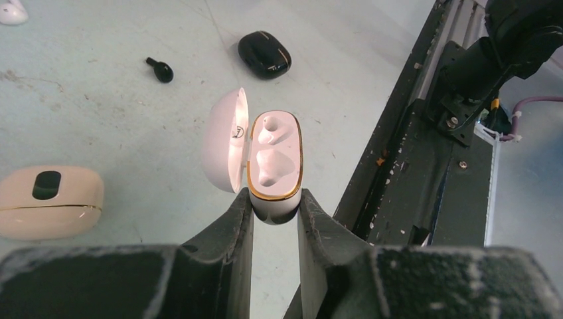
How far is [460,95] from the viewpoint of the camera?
1.204 ft

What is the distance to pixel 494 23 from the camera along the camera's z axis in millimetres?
305

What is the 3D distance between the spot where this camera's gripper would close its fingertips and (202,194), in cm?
9.2

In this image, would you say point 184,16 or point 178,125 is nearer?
point 178,125

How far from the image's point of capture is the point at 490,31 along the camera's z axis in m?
0.315

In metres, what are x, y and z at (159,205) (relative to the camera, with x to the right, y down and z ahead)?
(-0.089, 0.032, 0.205)

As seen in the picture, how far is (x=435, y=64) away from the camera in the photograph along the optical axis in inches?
16.29

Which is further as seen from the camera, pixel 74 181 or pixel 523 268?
pixel 74 181

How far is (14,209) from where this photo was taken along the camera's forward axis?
157 millimetres

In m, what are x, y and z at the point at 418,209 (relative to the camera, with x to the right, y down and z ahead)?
(0.133, 0.048, 0.281)

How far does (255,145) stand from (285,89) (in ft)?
0.614

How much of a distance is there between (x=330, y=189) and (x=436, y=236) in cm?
11.3

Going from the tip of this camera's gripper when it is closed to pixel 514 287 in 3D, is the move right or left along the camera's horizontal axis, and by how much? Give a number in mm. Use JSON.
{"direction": "right", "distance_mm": 28}

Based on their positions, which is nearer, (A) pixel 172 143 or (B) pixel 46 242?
(B) pixel 46 242

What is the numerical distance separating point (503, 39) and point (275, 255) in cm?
31.6

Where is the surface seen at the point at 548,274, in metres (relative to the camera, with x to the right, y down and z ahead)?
(0.280, 0.121, 0.300)

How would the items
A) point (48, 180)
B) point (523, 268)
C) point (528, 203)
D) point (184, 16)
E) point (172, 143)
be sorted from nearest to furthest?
point (523, 268) < point (48, 180) < point (172, 143) < point (184, 16) < point (528, 203)

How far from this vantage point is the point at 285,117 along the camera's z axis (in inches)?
5.30

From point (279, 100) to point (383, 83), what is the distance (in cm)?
15.2

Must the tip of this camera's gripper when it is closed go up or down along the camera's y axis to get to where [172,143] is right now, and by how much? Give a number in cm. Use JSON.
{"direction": "up", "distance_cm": 3.1}

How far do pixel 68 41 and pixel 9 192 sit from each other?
14.4 centimetres

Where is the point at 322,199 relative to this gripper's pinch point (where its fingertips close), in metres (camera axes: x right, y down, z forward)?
(0.037, 0.017, 0.104)

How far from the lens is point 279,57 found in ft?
0.927

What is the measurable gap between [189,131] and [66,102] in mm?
92

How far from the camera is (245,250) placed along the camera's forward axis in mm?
92

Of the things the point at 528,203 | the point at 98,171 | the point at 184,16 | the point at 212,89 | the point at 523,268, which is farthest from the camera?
the point at 528,203

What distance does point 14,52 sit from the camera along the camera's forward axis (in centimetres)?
21.9
